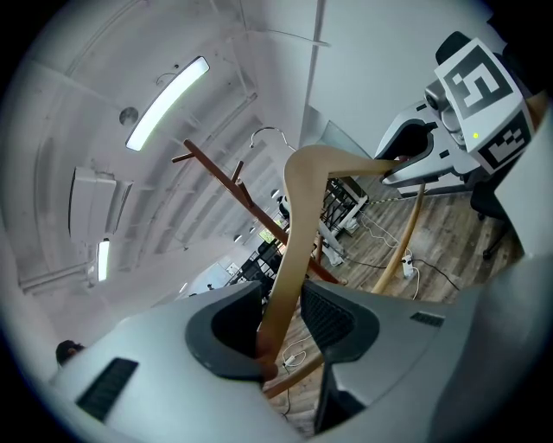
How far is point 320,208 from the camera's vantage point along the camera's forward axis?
0.111 metres

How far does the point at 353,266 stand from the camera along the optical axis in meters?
1.659

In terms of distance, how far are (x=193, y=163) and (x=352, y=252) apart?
11.107 ft

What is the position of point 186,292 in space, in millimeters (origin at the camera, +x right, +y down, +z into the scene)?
(-3192, 2530, 3632)

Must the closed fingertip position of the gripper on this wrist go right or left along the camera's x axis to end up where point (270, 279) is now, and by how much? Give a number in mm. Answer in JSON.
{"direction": "left", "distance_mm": 188}

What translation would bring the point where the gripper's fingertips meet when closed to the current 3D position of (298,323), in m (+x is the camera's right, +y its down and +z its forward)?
(0.284, 1.441, 1.482)

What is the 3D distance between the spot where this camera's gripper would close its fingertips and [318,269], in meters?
0.313

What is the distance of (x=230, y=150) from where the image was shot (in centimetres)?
316.1

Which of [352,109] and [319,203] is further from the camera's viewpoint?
[352,109]

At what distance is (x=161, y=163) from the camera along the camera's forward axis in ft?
5.620

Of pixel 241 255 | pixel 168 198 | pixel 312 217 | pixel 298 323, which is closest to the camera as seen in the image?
pixel 312 217

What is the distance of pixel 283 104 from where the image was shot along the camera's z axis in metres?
1.943

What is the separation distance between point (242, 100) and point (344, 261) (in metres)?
3.529

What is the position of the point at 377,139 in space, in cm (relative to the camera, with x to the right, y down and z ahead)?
(127.5, -103.8, 128.9)

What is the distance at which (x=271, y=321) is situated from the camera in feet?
0.284

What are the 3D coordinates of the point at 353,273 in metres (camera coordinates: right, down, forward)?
(1.024, 0.732, 1.557)

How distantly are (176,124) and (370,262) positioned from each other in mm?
3445

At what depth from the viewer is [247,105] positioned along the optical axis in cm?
215.6

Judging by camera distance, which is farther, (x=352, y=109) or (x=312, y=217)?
(x=352, y=109)

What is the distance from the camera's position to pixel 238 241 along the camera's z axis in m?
4.998

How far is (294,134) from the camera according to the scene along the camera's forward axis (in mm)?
2740

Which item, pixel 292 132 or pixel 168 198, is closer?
pixel 168 198

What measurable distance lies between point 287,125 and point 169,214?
367.2cm

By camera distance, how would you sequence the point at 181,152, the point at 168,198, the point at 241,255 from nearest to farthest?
the point at 181,152
the point at 168,198
the point at 241,255

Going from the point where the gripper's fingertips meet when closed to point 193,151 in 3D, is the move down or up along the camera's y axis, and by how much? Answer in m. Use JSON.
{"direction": "up", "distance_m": 0.320}

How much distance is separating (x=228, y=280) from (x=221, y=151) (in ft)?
13.251

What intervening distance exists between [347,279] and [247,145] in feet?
13.245
